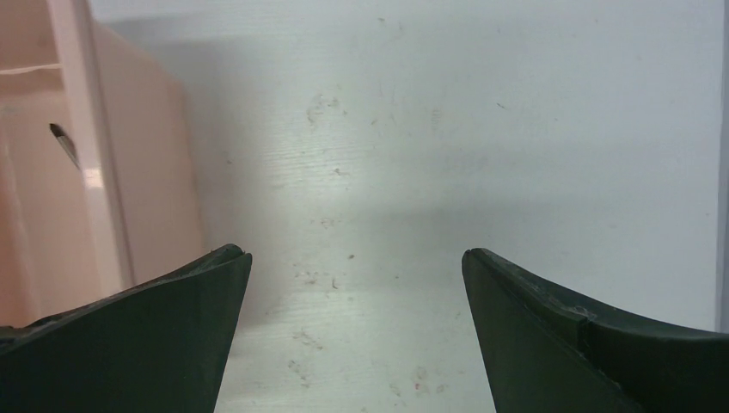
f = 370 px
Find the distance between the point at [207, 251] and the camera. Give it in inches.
12.7
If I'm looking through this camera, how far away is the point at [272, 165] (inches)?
12.4
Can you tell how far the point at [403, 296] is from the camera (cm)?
32.3
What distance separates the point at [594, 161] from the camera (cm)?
30.8
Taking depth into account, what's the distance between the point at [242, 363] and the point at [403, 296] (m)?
0.156
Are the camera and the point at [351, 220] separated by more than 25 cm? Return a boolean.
True
